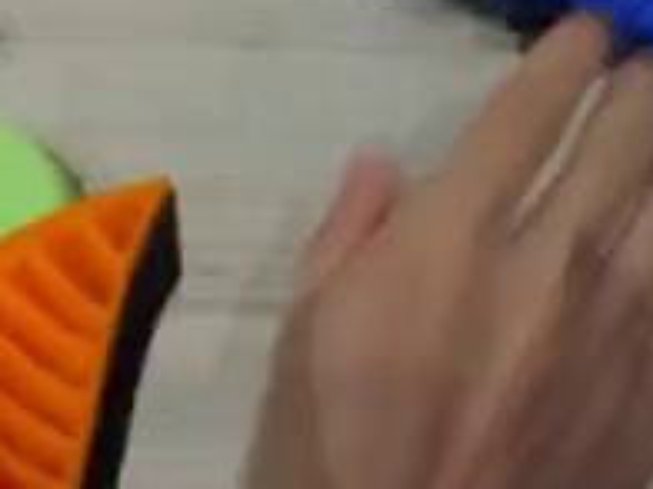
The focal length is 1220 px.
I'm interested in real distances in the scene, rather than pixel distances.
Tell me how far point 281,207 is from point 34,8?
10.8 cm

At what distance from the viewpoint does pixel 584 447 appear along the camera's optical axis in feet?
0.97

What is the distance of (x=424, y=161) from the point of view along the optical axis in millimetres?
398

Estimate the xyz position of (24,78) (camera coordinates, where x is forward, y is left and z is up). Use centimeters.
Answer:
(41.0, 10.0, 5.6)

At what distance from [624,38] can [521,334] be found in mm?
120

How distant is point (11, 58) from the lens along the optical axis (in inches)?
16.20

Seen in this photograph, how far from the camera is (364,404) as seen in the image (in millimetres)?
275

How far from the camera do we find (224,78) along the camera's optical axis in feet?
1.33

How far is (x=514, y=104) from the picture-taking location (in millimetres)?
305

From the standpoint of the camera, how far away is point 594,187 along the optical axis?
30.6 centimetres

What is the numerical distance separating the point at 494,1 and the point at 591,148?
0.08m

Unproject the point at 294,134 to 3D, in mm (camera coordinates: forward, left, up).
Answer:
(402, 10, 37)

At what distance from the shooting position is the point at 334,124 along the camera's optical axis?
401mm

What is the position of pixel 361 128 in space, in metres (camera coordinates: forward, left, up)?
(0.400, -0.012, 0.039)

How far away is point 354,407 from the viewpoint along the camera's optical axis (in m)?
0.28
